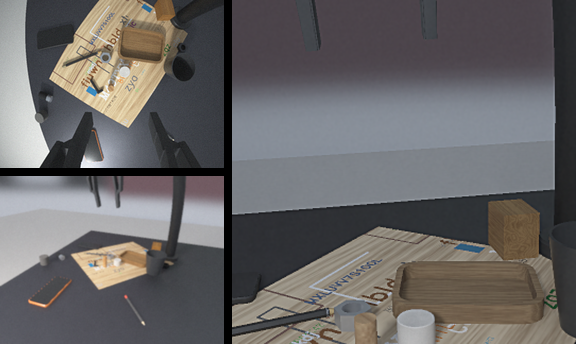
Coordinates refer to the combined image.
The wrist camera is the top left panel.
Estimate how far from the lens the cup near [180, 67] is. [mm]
approx. 397 mm
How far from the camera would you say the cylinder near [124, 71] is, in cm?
approx. 39.2 cm
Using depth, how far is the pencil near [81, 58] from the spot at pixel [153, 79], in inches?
approx. 9.8 in
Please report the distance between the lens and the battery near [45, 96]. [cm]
approx. 40.7 cm
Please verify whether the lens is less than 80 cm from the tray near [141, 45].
yes
